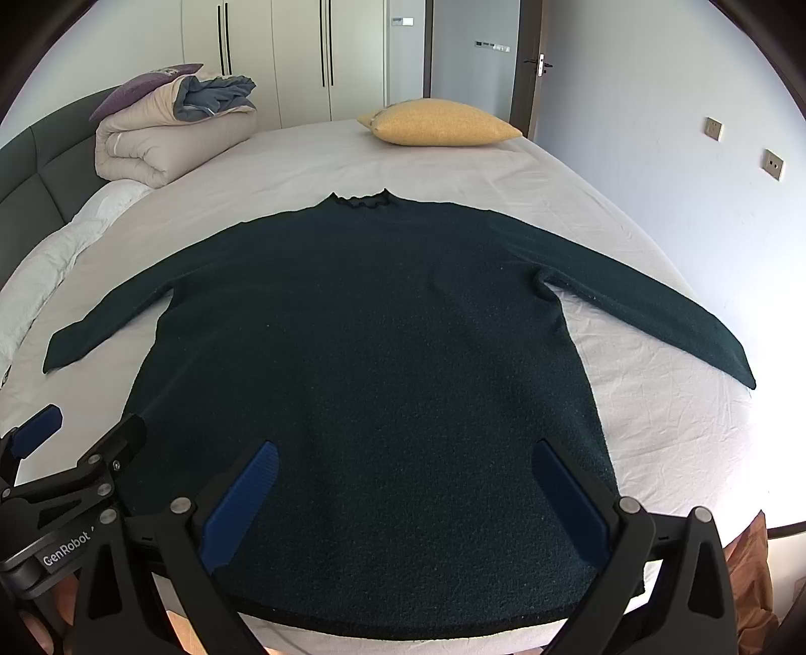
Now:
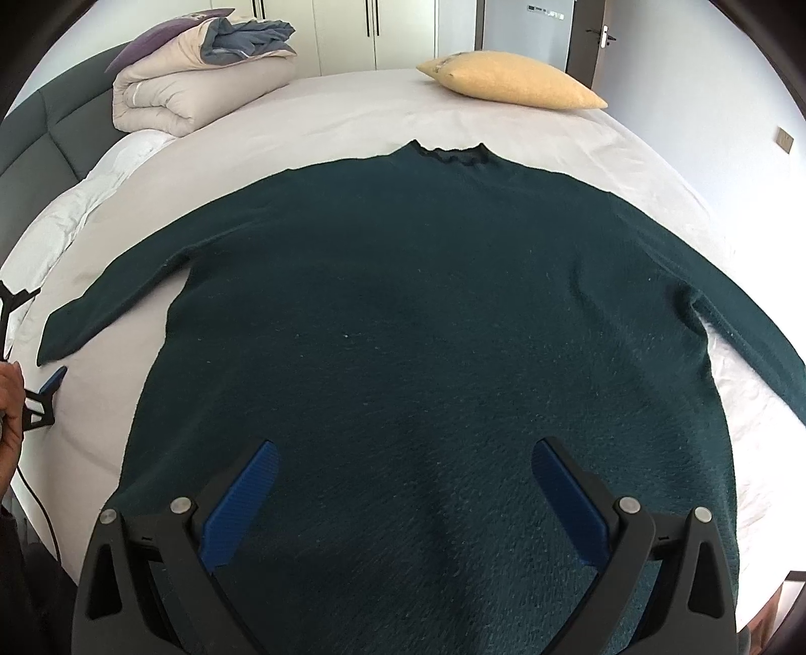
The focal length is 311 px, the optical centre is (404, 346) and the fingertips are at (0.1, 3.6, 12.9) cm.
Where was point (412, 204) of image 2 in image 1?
[320, 240]
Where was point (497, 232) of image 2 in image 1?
[377, 252]
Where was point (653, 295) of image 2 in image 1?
[505, 279]
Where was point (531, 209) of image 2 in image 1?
[409, 233]
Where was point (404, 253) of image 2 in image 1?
[308, 272]
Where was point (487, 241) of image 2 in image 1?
[367, 258]
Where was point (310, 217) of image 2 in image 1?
[251, 256]
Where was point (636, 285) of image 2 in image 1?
[489, 274]
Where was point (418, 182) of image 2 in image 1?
[329, 225]
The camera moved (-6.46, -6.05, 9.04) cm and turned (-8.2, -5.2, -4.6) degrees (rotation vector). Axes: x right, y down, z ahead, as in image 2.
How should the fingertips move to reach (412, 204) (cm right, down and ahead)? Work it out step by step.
In image 1: (320, 240)
Lens distortion: too large to triangulate
Depth ≈ 24.6 cm
Right of the camera ≈ 0.7 cm
Down from the camera ≈ -12.2 cm
Offset = (right, down, depth) - fingertips = (0.7, -12.2, 24.6) - (0.1, 3.6, 12.9) = (0.6, -15.8, 11.7) cm
If I closed now, would that point be between the fingertips? no
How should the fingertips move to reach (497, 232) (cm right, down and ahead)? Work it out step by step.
In image 1: (377, 252)
Lens distortion: too large to triangulate
Depth ≈ 22.7 cm
Right of the camera ≈ 7.4 cm
Down from the camera ≈ -9.1 cm
Offset = (right, down, depth) - fingertips = (7.4, -9.1, 22.7) - (0.1, 3.6, 12.9) = (7.3, -12.7, 9.8) cm
If I closed now, would that point be between the fingertips? no
